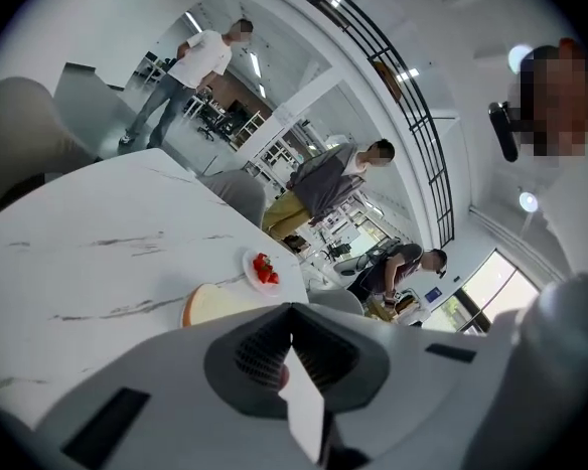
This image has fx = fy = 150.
distance from camera to the surface at (430,204)? Reply in plain English. -> In camera coordinates, the surface at (430,204) has a depth of 2.39 m.
Tell me how far it is between the surface at (385,183) and the bread seen at (205,305). Reply in plain English. -> distance from the surface at (385,183) to the bread seen at (205,305) is roughly 3.83 m
Estimate depth: the surface at (249,152). Reply in plain English. -> The depth of the surface at (249,152) is 1.75 m.
the depth at the bread seen at (205,305)? Reply in plain English. -> Relative to the camera, the bread seen at (205,305) sits at a depth of 0.23 m.
How far is the surface at (372,131) from where the picture was taken? Reply in plain English. -> The surface at (372,131) lies at roughly 1.88 m from the camera.
Tell me how much more distant the surface at (399,317) is than the surface at (244,288). Reply in plain English. -> From the camera, the surface at (399,317) is more distant than the surface at (244,288) by 2.64 m.
Find the depth of the surface at (385,183). Reply in plain English. -> The camera sees the surface at (385,183) at a depth of 3.07 m.
